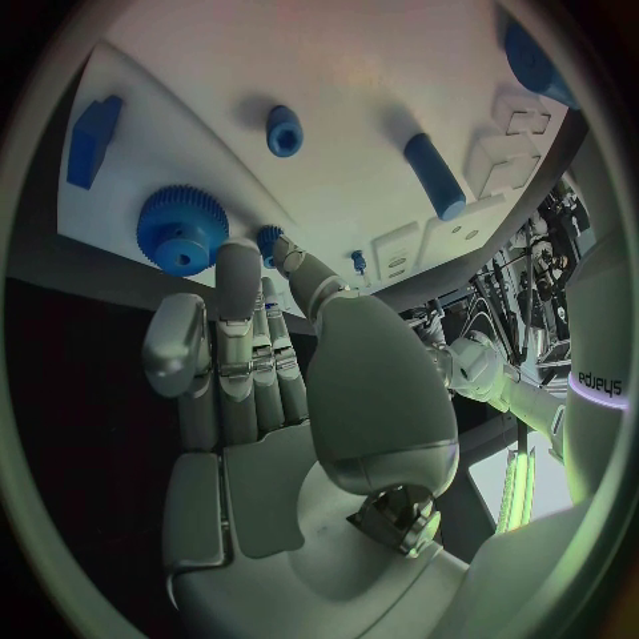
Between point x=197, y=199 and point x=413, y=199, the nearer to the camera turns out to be point x=197, y=199.
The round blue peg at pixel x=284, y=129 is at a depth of 4.7 centimetres.
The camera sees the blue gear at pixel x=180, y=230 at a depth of 7.8 centimetres.
